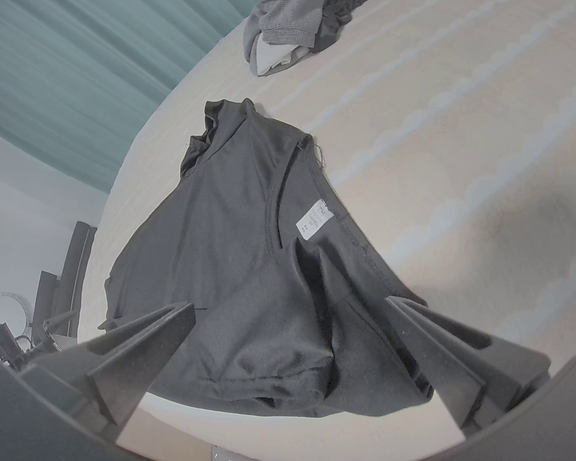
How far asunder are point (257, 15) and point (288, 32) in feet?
0.495

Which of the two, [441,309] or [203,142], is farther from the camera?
[203,142]

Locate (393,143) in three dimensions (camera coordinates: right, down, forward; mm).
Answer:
(86, -67, 148)

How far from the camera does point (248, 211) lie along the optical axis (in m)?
0.220

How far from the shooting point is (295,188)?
0.194m

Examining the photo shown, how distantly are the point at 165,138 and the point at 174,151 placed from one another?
0.660 feet

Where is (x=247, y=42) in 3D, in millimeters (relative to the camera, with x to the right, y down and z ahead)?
(-83, -378, 316)

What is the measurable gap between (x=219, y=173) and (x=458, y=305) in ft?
0.972

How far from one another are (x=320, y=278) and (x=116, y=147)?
2.358 meters

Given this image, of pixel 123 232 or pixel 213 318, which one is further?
pixel 123 232

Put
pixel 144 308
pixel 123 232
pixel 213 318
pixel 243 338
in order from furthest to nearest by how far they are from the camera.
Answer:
pixel 123 232, pixel 144 308, pixel 213 318, pixel 243 338

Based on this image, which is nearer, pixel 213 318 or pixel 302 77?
pixel 213 318

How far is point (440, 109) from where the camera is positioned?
12.9 centimetres

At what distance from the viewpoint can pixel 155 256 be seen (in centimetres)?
32.4

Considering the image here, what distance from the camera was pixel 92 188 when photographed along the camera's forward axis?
6.251 ft

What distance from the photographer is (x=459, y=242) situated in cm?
10.7

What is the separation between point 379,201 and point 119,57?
6.172ft

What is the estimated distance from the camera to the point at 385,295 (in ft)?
0.406

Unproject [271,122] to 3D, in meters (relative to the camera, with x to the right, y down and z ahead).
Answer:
(-0.021, -0.131, 0.233)

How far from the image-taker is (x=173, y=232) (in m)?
0.311

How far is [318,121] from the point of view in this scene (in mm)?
204

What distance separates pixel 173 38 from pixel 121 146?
117.7 cm

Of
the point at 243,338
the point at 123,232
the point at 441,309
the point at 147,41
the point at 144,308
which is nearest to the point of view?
the point at 441,309
